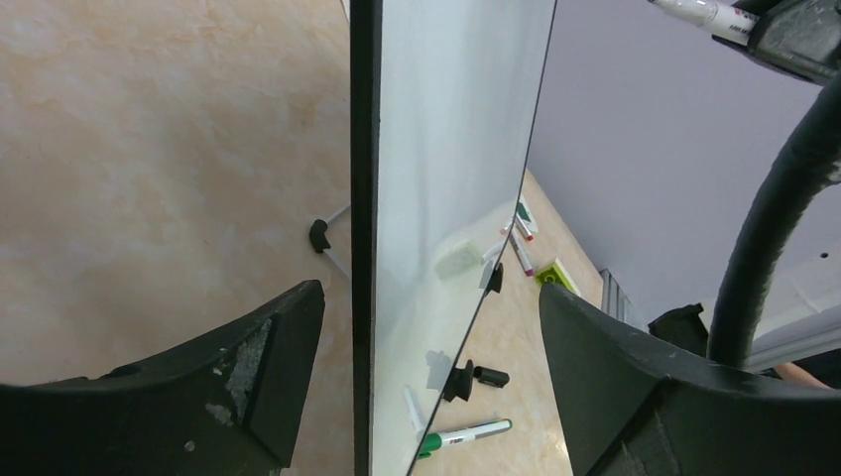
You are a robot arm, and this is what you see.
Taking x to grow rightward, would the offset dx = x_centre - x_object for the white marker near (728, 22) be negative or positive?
negative
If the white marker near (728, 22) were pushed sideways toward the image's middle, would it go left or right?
left
